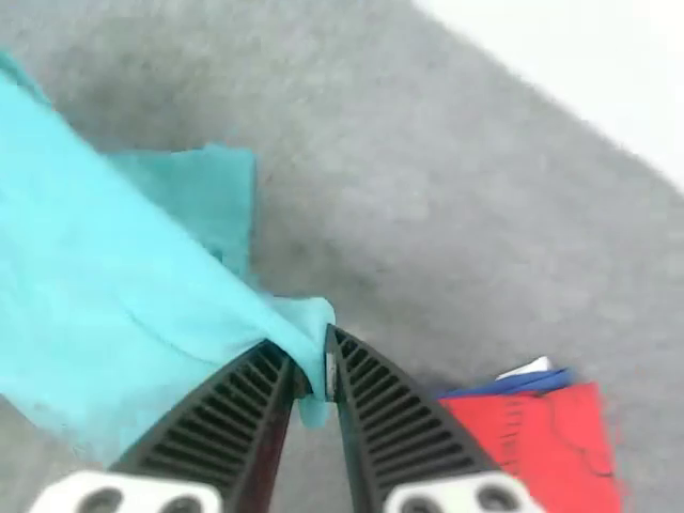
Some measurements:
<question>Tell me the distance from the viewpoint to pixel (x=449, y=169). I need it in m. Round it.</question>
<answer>Depth: 0.42m.</answer>
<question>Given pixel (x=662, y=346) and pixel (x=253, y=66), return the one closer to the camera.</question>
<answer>The nearer one is pixel (x=253, y=66).</answer>
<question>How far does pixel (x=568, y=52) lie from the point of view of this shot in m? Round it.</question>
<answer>Roughly 0.44m from the viewpoint.</answer>
